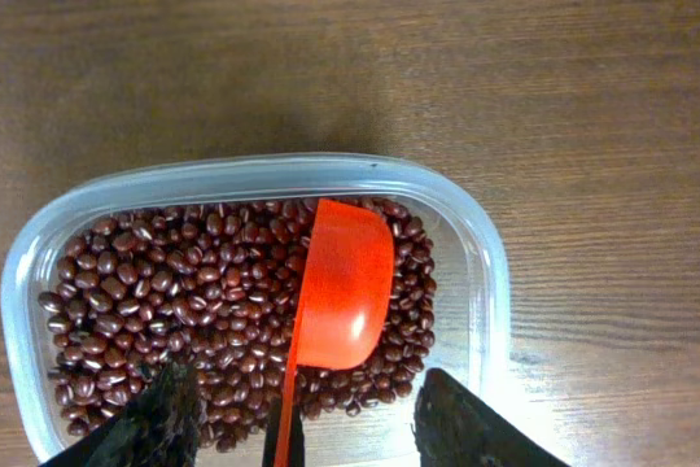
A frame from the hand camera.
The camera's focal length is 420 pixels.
**Is the gripper to the left of the orange scoop in the image? (Y/N)**
Y

**In the approach direction, what's the distance between the fingertips and the orange scoop? Roughly is fine.**
5 centimeters

